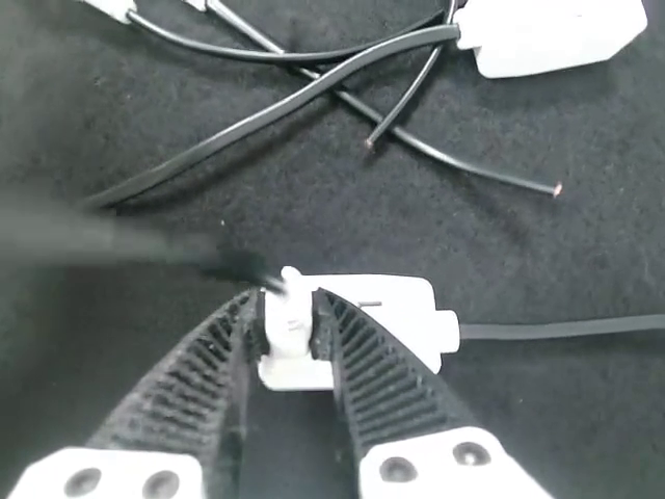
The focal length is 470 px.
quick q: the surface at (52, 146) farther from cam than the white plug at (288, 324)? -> Yes.
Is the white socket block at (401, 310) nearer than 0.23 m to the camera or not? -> Yes.
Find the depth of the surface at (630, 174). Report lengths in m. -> About 0.157 m.
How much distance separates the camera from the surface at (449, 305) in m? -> About 0.149 m.
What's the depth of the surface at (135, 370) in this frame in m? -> About 0.141 m.
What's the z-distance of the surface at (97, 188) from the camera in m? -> About 0.147 m.
